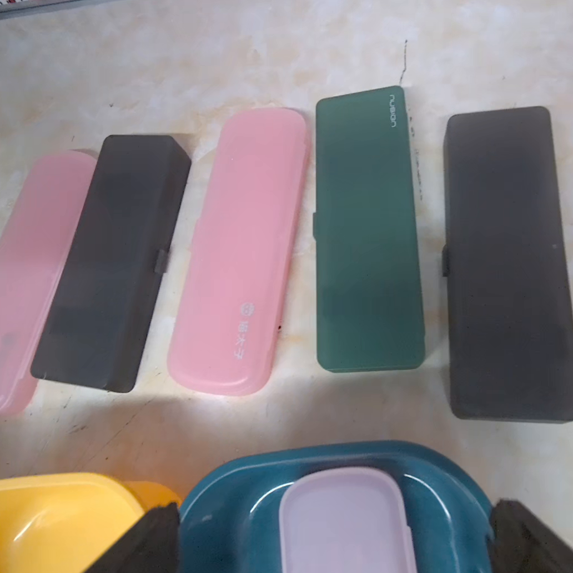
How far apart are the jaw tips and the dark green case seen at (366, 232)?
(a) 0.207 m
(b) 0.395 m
a
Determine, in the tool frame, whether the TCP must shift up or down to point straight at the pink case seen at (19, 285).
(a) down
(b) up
a
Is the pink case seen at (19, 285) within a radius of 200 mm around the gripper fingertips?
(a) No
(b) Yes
a
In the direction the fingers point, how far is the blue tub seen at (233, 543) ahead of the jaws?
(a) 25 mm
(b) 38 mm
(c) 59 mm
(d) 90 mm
d
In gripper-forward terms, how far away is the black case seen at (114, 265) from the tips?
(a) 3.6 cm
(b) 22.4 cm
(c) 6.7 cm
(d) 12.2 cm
b
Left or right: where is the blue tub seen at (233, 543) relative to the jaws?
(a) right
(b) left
b
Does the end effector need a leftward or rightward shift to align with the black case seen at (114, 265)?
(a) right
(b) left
b
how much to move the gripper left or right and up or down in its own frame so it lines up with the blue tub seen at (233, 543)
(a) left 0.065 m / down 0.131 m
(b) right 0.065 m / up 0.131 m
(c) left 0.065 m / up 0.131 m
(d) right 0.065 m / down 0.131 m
a
